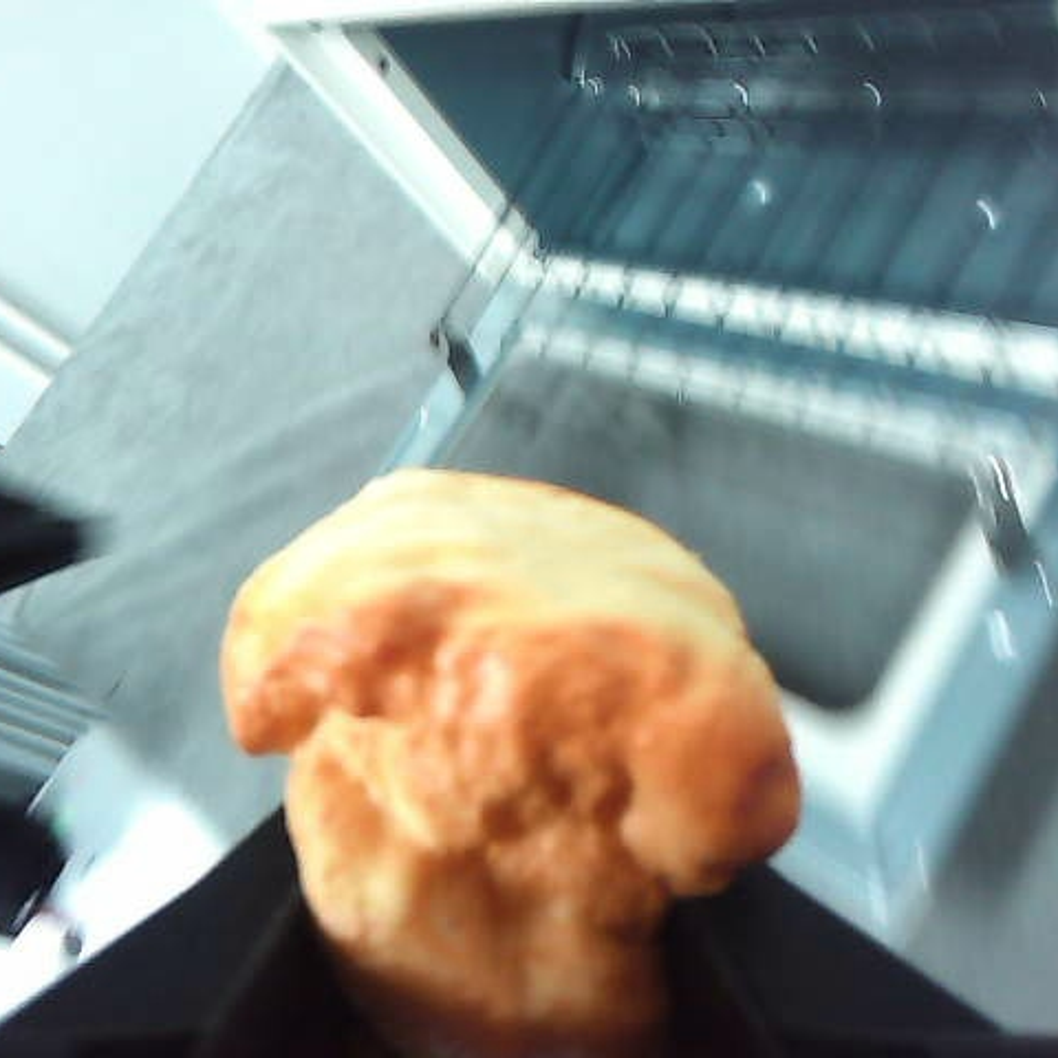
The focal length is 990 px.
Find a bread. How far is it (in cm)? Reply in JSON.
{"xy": [516, 693], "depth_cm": 7.3}
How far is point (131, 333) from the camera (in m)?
0.781
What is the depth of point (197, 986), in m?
0.071
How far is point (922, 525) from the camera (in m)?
0.351
